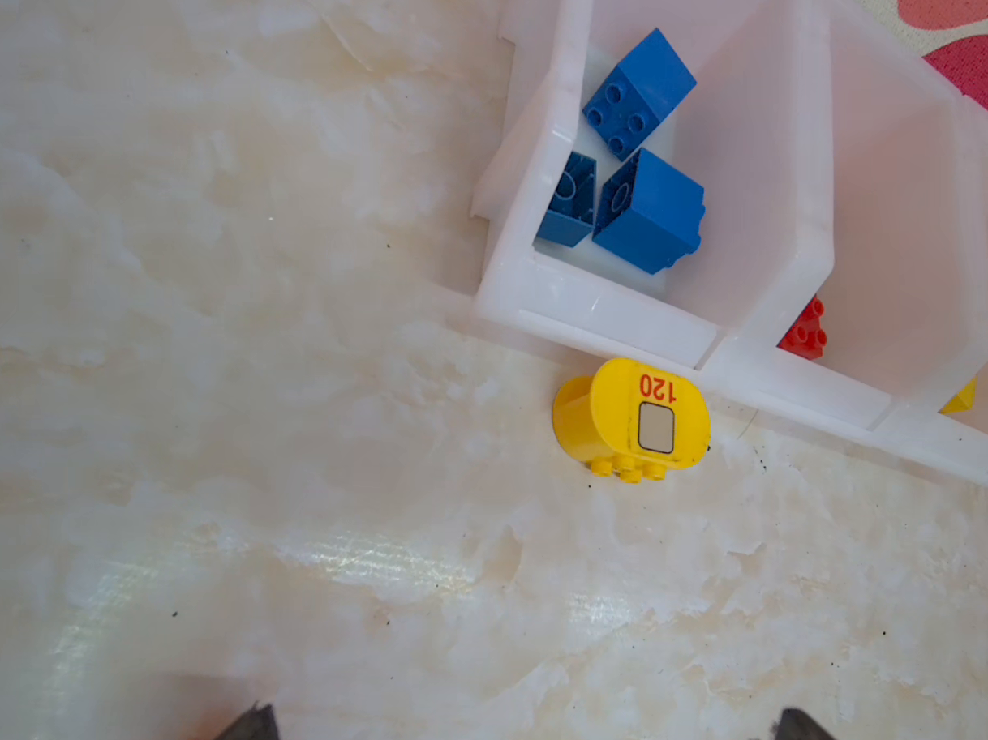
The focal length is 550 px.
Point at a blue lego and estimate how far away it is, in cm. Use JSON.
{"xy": [651, 81], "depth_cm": 25.6}
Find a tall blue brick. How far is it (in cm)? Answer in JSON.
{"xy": [570, 213], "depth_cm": 24.6}
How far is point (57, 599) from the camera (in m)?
0.159
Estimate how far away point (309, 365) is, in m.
0.201
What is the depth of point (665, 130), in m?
0.303
